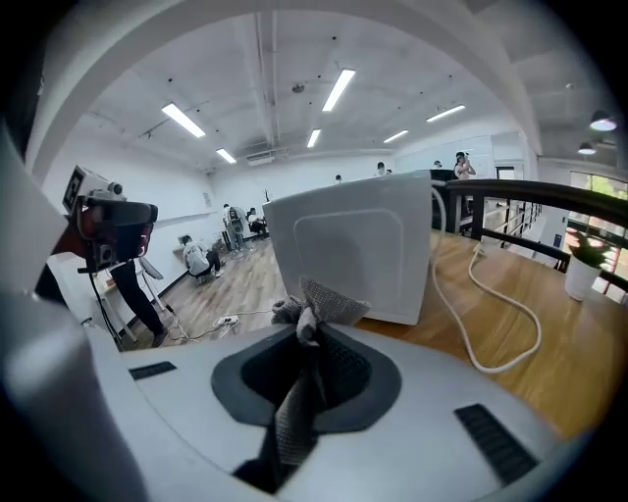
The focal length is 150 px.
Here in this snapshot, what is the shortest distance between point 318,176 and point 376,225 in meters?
5.696

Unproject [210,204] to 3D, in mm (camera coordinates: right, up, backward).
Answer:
(-3901, 1728, -4877)

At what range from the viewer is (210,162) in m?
4.163

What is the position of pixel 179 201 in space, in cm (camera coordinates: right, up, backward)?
(-368.6, 133.2, -316.5)

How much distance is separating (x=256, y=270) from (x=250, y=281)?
44.7 centimetres

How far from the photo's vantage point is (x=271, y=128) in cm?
357.5

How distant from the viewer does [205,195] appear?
458.1 centimetres

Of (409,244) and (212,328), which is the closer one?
(409,244)

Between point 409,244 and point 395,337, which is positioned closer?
point 409,244

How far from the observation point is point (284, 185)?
523.7cm

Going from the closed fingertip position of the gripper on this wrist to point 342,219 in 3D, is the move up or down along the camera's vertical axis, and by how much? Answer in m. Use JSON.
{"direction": "up", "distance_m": 0.100}

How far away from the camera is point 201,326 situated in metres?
1.385

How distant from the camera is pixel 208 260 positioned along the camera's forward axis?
2.730 meters

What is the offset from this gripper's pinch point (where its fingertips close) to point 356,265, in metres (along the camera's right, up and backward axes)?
(0.078, 0.028, -0.132)

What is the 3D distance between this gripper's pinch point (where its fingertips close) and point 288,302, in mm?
17

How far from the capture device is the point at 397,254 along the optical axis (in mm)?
197

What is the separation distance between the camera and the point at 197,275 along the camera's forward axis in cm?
263.1

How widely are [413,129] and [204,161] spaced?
23.799 feet

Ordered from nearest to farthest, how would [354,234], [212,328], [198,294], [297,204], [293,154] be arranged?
[354,234]
[297,204]
[212,328]
[198,294]
[293,154]

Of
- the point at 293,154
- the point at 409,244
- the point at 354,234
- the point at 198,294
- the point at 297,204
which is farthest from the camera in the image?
the point at 293,154

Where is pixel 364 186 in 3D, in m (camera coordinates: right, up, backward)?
(0.070, 0.087, -0.190)

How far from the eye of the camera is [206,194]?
465.0 centimetres

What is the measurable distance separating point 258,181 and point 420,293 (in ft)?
19.698

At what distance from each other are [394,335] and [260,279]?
91.56 inches

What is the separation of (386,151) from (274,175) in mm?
4558

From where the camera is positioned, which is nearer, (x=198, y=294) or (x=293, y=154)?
(x=198, y=294)

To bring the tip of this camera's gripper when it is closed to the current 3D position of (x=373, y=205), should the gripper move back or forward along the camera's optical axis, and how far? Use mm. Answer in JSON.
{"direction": "forward", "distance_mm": 85}
